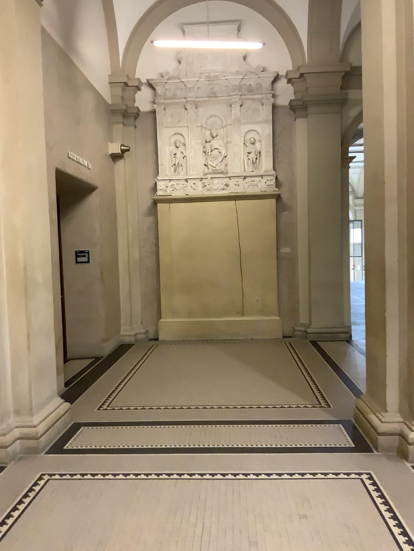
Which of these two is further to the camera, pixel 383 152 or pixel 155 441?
pixel 155 441

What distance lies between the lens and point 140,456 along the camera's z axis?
12.0ft

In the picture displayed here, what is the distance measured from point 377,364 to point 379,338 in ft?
0.73

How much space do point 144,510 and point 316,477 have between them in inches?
47.7

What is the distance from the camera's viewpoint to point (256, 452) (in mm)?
3680

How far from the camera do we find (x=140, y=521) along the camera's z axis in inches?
109

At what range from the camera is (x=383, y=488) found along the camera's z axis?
10.0 feet

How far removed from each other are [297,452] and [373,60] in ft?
10.5

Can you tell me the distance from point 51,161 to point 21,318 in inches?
58.8

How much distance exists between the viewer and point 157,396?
5.00 metres

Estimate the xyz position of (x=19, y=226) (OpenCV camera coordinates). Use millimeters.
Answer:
(-1554, -363, 3820)

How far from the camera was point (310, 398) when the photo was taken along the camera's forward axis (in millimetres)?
4797

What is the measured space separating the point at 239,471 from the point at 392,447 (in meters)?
1.23

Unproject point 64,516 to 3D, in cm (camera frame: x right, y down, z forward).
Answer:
(-87, 153, 283)

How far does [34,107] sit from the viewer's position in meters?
4.03

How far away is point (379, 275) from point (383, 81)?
152 cm

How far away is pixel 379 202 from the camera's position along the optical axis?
3660 mm

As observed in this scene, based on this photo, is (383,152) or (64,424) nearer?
(383,152)

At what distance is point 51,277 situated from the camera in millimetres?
4262

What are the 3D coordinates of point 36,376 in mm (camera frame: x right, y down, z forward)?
(-1496, 948, 4051)

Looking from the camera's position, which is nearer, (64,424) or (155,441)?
(155,441)

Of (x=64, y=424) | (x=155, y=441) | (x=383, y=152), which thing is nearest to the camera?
(x=383, y=152)

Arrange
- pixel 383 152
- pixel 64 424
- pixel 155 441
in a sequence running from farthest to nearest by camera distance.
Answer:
pixel 64 424 → pixel 155 441 → pixel 383 152
